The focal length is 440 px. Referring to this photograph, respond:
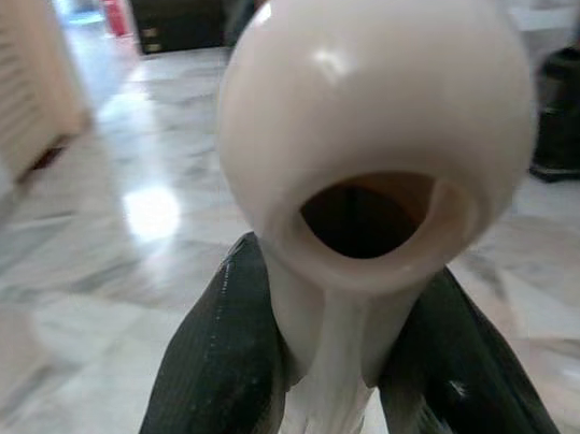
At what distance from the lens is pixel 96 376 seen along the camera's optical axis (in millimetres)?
944

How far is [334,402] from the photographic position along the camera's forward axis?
81 millimetres

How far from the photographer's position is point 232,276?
0.229 feet

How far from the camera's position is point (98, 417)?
0.873 meters

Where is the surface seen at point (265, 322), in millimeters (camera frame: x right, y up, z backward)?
(-4, -16, -65)

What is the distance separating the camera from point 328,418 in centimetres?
9.0

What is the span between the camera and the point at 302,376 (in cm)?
7.5

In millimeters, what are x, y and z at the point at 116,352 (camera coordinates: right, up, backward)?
(-391, -308, -989)

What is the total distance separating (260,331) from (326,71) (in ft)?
0.122

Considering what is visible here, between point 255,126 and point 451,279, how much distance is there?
1.62 inches

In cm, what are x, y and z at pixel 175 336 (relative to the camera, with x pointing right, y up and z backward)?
(-1.7, -1.8, -6.7)

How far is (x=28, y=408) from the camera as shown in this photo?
2.944 ft

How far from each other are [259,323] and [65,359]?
1.092 metres

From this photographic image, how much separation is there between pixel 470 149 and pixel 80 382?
1.060m

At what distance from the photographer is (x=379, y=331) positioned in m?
0.062

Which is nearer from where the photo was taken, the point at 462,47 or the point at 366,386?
the point at 462,47

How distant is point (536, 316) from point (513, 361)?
3.591 ft

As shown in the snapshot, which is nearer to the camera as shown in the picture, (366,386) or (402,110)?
(402,110)

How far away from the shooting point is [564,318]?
99.2 cm
